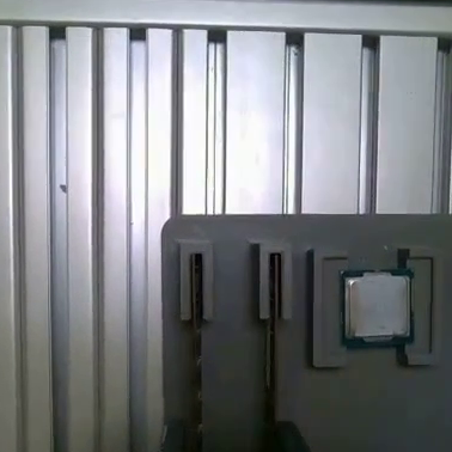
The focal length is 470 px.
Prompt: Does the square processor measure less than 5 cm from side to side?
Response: yes

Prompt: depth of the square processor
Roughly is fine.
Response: 23 cm

